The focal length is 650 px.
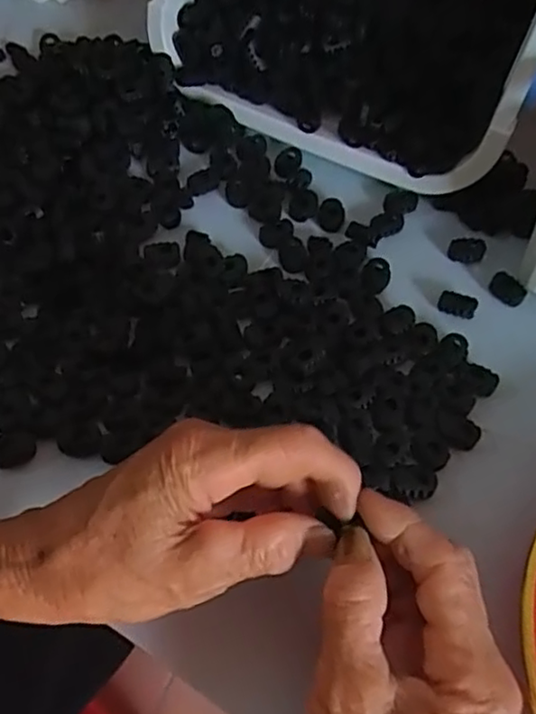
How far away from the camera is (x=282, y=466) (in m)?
0.241

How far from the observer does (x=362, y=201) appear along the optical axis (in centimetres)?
42.6

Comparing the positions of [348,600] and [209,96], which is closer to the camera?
[348,600]

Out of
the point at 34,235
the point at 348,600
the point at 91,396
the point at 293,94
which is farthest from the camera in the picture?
the point at 293,94

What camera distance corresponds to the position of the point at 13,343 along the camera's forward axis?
1.157ft

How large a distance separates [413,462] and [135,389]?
0.485ft

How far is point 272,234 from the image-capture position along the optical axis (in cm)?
40.7

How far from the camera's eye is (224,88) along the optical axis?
0.446 meters

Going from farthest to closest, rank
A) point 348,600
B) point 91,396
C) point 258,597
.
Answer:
point 91,396
point 258,597
point 348,600

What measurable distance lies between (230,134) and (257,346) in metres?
0.167

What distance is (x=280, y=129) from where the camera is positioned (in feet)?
1.452

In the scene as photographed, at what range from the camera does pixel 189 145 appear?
44.3 centimetres

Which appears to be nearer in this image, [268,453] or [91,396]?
[268,453]

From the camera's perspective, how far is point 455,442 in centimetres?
33.8

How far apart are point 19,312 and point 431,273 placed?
0.243m

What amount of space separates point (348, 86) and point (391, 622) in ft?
1.110

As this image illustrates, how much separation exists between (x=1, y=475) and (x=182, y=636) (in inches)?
4.76

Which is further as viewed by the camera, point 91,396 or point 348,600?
point 91,396

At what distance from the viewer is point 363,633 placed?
226mm

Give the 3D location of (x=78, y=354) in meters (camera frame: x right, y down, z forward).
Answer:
(-0.102, -0.001, 0.348)

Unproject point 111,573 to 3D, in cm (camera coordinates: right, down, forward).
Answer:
(-5.4, 7.5, 22.7)

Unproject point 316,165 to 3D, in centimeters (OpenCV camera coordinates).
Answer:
(3.2, -13.0, 43.7)

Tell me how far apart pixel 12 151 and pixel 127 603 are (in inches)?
12.03
